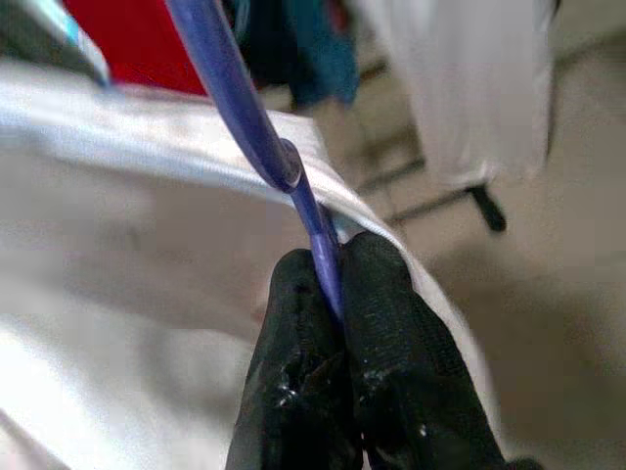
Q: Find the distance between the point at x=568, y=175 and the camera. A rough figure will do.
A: 35 inches.
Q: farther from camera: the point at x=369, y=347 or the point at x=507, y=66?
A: The point at x=507, y=66.
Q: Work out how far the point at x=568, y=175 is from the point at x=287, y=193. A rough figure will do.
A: 40 inches.
